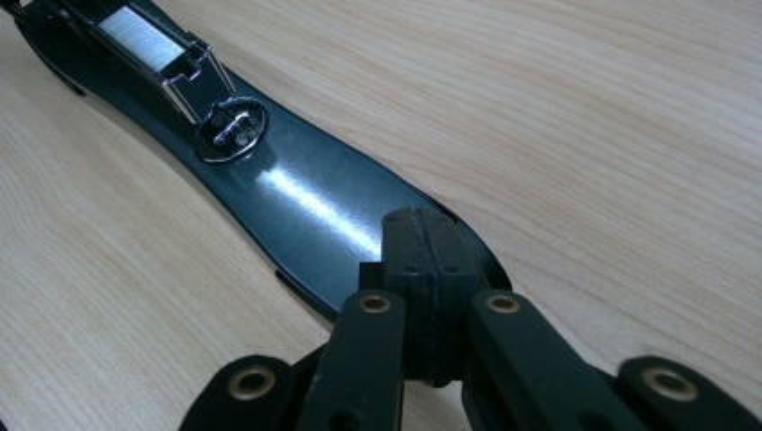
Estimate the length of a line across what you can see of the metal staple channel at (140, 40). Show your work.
Physical size ≈ 1.2 cm
Endpoints: (130, 55), (151, 25)
Size in pixels = √((151 − 130)² + (55 − 25)²) = 37 px
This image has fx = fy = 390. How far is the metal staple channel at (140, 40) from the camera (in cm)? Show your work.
Depth = focal length × physical size ÷ size in pixels = 390 × 1.2 ÷ 37 = 12.6 cm
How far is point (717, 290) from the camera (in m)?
0.119
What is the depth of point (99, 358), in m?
0.125
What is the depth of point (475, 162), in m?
0.144
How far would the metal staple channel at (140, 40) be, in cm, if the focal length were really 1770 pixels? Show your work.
Depth = focal length × physical size ÷ size in pixels = 1770 × 1.2 ÷ 37 = 57.4 cm
